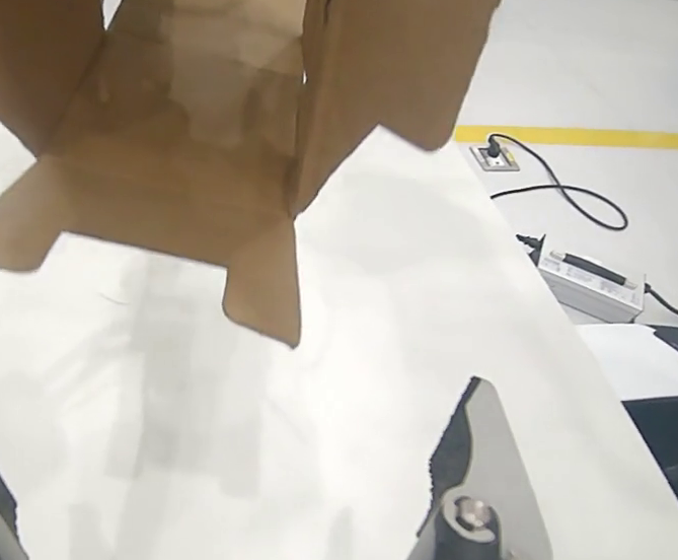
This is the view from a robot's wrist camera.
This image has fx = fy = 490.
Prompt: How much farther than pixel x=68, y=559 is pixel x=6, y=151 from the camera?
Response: roughly 0.174 m

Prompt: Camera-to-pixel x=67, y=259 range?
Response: roughly 0.289 m

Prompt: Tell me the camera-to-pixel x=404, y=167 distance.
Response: roughly 0.458 m

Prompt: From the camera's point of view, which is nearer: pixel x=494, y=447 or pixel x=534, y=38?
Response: pixel x=494, y=447

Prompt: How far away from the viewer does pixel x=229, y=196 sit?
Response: roughly 0.144 m

